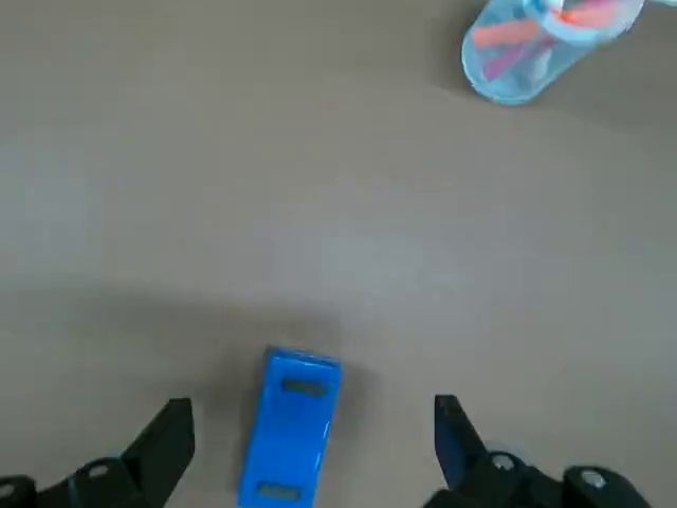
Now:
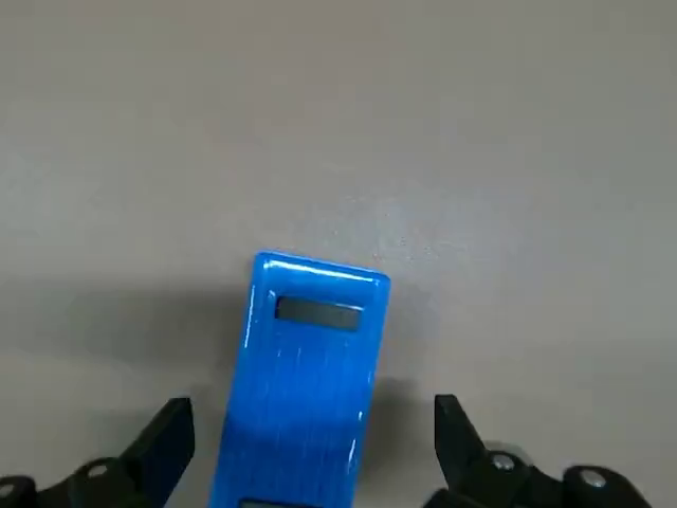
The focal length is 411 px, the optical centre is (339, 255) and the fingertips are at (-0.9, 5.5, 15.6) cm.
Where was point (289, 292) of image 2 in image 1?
[288, 376]
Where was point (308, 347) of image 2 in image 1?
[296, 405]
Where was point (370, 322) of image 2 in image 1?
[331, 392]
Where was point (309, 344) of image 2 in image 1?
[298, 404]
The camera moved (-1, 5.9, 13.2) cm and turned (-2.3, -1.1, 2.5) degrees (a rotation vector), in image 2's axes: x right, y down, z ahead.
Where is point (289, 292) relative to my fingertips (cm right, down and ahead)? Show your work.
Match in image 1: (288, 376)
Lens distortion: small
Corrected for the turn = (288, 376) rotated by (2.3, 1.1, -2.5) degrees = (301, 360)
Parallax in y = 360 − 292 = 68 px
Pixels from centre = 360 − 255 = 105 px
Depth = (focal length × move down − pixels from centre × move ahead) ÷ parallax = (411 × 5.9 − 105 × 13.2) ÷ 68 = (2424.9 − 1386) ÷ 68 = 1038.9 ÷ 68 = 15.3 cm
Right of the camera = (x − centre x) × depth ÷ focal length = (289 − 339) × 15.3 ÷ 411 = -1.9 cm
Down from the camera = (y − centre y) × depth ÷ focal length = (292 − 255) × 15.3 ÷ 411 = 1.4 cm
From the fingertips = (right, down, depth) − fingertips = (-1.9, 1.4, 15.3) − (-0.9, 5.5, 15.6) = (-1.0, -4.1, -0.3) cm
Between the fingers? no
